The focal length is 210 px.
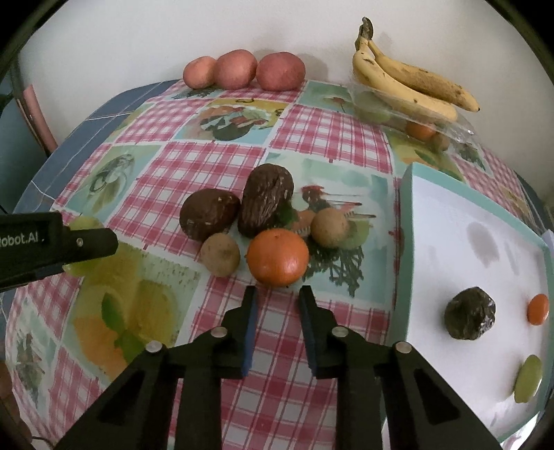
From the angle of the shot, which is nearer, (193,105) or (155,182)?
(155,182)

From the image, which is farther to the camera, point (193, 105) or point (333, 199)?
point (193, 105)

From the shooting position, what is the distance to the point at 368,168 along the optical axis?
0.18 m

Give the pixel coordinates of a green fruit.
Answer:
[528, 379]

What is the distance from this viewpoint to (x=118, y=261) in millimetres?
137

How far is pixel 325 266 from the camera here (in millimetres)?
136

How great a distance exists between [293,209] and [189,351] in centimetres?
12.0

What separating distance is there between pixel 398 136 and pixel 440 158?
0.216 ft

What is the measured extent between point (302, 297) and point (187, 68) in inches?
16.18

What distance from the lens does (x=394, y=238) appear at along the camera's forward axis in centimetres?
14.5

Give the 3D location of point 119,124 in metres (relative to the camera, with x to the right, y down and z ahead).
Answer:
(-0.278, -0.201, 0.260)

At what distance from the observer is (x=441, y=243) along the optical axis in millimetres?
135

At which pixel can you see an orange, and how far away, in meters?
(278,258), 0.108 meters

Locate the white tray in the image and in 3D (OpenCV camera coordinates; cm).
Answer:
[403,208], at (9.5, -2.2, 13.7)

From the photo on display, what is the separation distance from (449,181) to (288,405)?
0.21 meters

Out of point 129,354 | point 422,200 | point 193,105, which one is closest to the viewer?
point 129,354

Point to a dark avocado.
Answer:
[469, 317]

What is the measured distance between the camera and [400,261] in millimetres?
125

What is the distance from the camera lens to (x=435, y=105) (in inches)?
6.46

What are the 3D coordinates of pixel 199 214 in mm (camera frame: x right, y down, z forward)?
(-47, -14, 125)

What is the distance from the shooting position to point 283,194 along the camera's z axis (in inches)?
5.53
